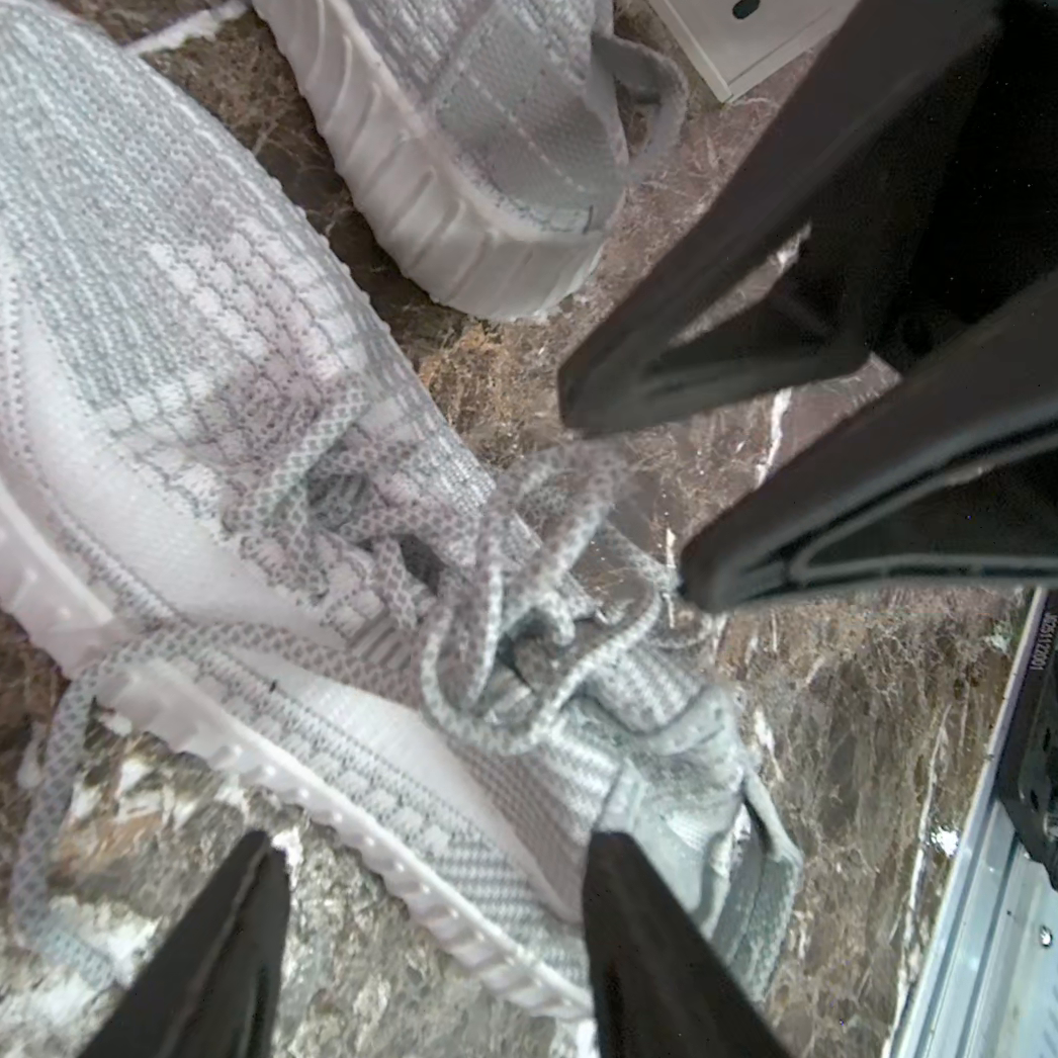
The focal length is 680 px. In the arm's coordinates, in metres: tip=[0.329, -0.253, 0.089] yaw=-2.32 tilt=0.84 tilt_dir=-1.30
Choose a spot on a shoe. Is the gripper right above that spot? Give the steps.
Shoe: pixel (219, 502)
Spot straight below the gripper: (319, 802)
Offset right in the image ≈ -0.025 m
Offset up in the image ≈ 0.053 m
Image right, in the arm's axes = (cos(yaw), sin(yaw)) = (cos(-2.32), sin(-2.32)) = (-0.681, -0.732)
Image up, in the arm's axes = (-sin(yaw), cos(yaw)) = (0.732, -0.681)
Move = offset right × image right + offset up × image up = -0.025 × (-0.681, -0.732) + 0.053 × (0.732, -0.681) = (0.056, -0.018) m
Goal = tip + move = (0.329, -0.253) + (0.056, -0.018) = (0.385, -0.271) m
Distance to move = √(0.056² + (-0.018)²) = 0.059 m
Lined up (within 0.02 m)? 0.059 ≥ 0.02, so no
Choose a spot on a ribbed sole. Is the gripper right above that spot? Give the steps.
Ribbed sole: pixel (482, 262)
Spot straight below the gripper: (319, 802)
Offset right in the image ≈ 0.037 m
Offset up in the image ≈ 0.118 m
Image right, in the arm's axes = (cos(yaw), sin(yaw)) = (cos(-2.32), sin(-2.32)) = (-0.681, -0.732)
Image up, in the arm's axes = (-sin(yaw), cos(yaw)) = (0.732, -0.681)
Move = offset right × image right + offset up × image up = 0.037 × (-0.681, -0.732) + 0.118 × (0.732, -0.681) = (0.061, -0.107) m
Goal = tip + move = (0.329, -0.253) + (0.061, -0.107) = (0.390, -0.360) m
Distance to move = √(0.061² + (-0.107)²) = 0.123 m
Lined up (within 0.02 m)? 0.123 ≥ 0.02, so no
